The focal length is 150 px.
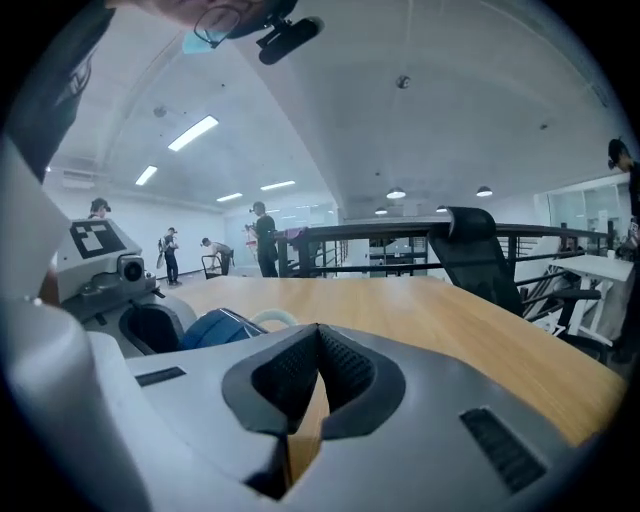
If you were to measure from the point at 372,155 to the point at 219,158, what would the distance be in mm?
4093

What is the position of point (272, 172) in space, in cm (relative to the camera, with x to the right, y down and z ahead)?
(-152.6, -253.7, 429.2)

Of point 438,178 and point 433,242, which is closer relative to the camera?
point 433,242

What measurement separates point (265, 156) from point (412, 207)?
17.823 ft

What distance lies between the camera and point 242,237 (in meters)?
5.755

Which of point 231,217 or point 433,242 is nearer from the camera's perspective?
point 433,242

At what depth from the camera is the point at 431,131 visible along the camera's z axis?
2.284 metres

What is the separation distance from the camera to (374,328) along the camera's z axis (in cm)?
28.6

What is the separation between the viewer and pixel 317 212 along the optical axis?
527.5cm

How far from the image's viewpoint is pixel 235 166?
3.715 m

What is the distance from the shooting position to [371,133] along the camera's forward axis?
2.698 m

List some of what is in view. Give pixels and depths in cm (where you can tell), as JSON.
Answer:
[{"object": "pale tabletop", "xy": [449, 311], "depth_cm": 29.6}, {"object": "black chair", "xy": [479, 249]}, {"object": "dark railing", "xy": [400, 232], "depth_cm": 74.3}, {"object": "cup", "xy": [215, 328]}]

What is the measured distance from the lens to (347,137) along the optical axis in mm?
2872

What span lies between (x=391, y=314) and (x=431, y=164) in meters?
5.081

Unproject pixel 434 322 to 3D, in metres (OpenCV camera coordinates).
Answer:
(0.248, 0.152, 0.266)

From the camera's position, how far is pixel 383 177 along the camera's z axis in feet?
14.135

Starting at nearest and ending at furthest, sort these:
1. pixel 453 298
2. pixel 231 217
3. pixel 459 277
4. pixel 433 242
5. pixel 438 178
1. pixel 453 298
2. pixel 459 277
3. pixel 433 242
4. pixel 438 178
5. pixel 231 217

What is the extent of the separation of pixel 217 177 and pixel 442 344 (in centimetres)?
580.1
